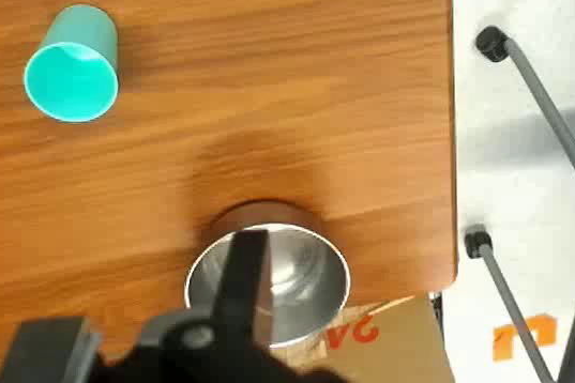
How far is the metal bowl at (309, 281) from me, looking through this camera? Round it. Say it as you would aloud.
sixty-one centimetres
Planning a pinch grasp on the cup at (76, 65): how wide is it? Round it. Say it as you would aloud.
five centimetres
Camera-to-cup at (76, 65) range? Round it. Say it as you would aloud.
forty-two centimetres
